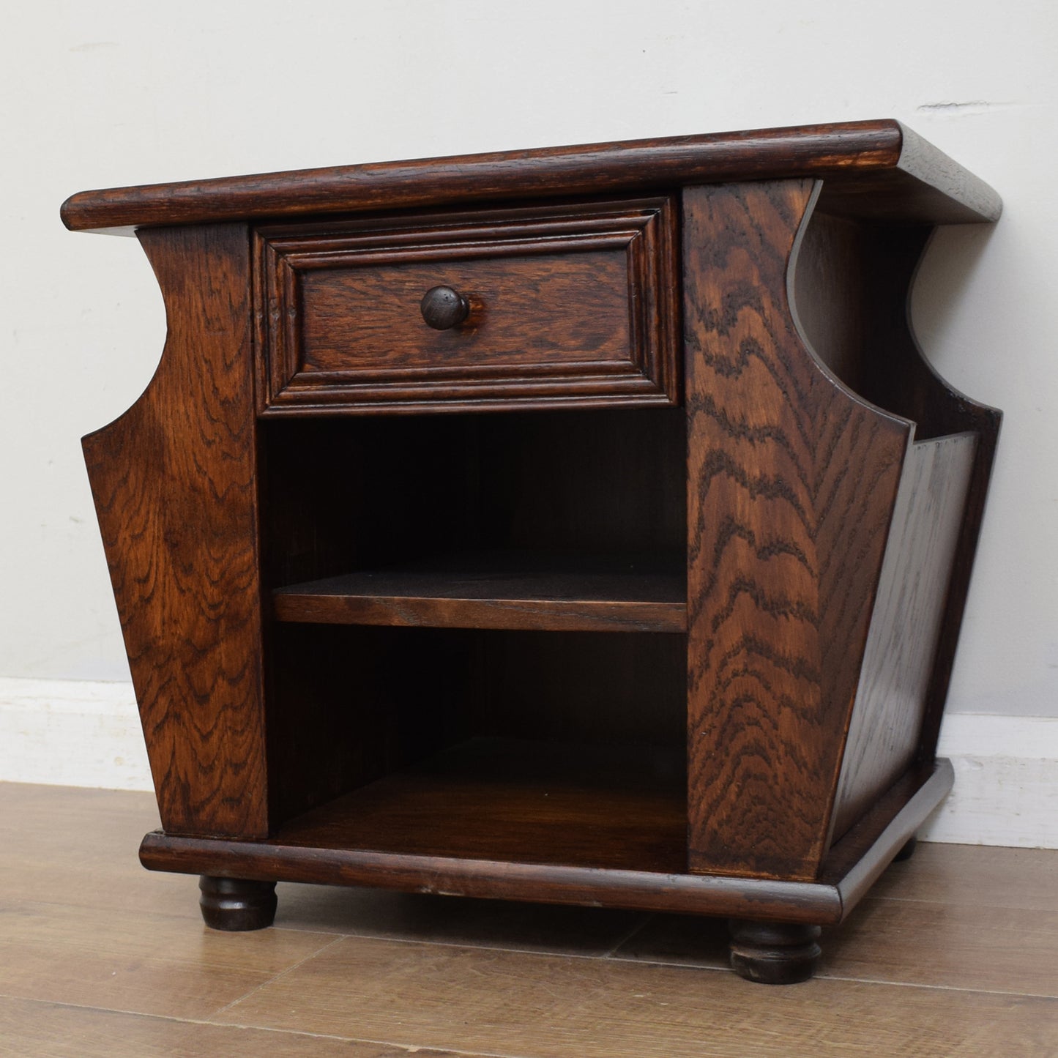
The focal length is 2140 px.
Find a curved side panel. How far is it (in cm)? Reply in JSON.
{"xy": [768, 539], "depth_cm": 127.7}
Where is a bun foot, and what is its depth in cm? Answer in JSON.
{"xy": [774, 951], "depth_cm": 130.3}
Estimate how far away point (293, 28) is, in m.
1.829
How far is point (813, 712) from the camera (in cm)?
127.7
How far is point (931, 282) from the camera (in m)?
1.629
